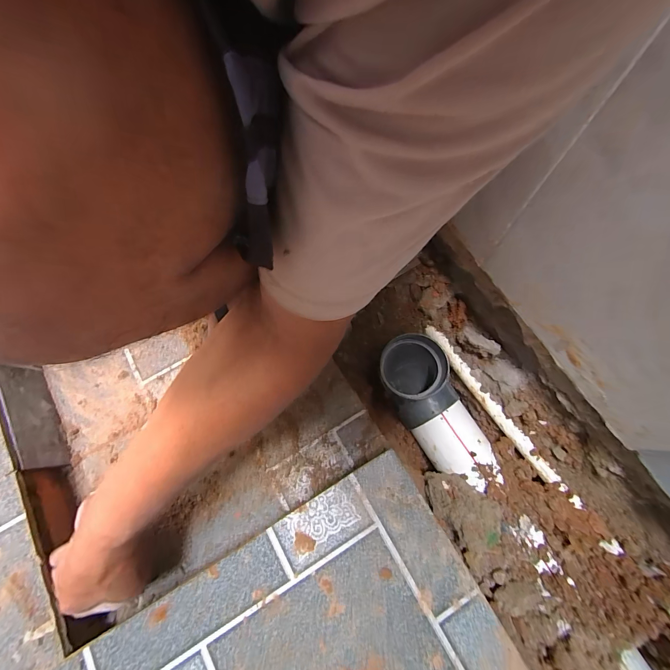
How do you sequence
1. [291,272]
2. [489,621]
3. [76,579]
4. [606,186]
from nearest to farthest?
[291,272]
[606,186]
[76,579]
[489,621]

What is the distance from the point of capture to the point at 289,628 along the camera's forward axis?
1.034 feet

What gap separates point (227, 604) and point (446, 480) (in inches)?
11.64

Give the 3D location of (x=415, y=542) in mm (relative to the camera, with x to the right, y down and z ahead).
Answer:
(82, 213, 332)

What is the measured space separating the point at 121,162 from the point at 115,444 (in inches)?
18.60

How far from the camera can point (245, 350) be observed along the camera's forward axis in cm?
23.6

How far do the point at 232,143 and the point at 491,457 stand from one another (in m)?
0.486

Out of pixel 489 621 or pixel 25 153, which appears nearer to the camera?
pixel 25 153

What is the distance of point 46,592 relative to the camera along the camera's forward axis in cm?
32.6

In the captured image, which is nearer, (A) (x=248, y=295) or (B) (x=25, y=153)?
(B) (x=25, y=153)

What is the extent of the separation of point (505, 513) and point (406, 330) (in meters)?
0.284

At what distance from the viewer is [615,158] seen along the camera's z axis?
0.212 m

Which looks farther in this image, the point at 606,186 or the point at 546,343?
the point at 546,343

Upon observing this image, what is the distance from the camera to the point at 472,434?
0.462 metres

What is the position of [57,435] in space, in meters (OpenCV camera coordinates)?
(-0.376, 0.136, 0.440)

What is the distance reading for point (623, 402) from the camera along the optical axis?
304 millimetres

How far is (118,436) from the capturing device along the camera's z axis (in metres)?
0.448

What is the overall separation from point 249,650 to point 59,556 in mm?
227

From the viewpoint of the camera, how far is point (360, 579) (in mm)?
325

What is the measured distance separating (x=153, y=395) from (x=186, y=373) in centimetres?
23.7

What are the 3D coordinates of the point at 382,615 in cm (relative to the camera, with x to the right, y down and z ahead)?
(4.7, 27.5, 31.7)

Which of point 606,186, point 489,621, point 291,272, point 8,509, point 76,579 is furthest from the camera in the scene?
point 8,509

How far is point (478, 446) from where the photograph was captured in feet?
1.492
